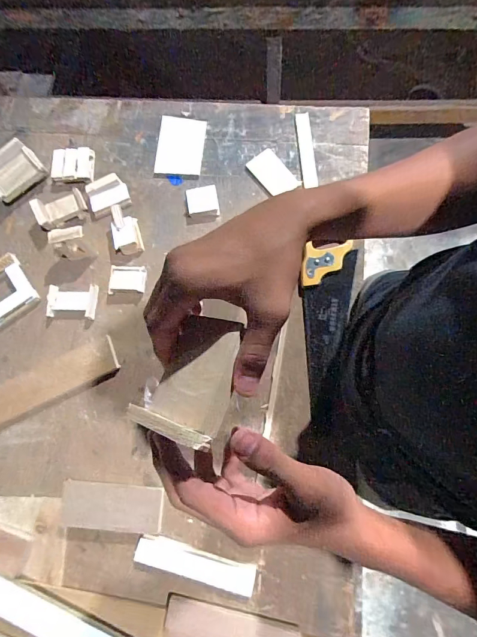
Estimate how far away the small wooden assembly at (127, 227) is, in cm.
73.8
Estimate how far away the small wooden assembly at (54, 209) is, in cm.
75.7
